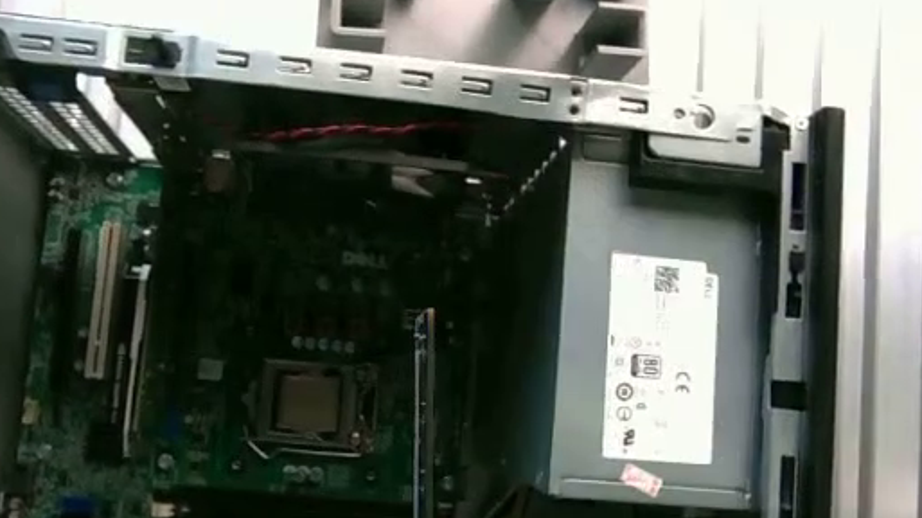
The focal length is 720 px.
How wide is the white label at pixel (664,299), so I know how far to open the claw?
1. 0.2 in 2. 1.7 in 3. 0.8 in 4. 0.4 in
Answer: 2
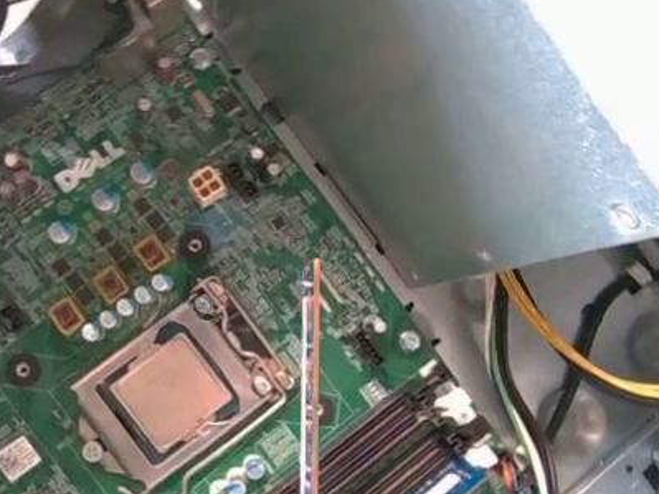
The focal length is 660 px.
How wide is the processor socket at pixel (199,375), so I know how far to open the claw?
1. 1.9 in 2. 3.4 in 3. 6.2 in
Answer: 1
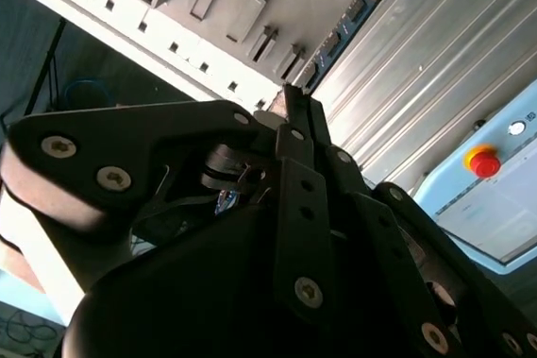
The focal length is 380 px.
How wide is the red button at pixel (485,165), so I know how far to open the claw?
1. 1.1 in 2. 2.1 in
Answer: 1
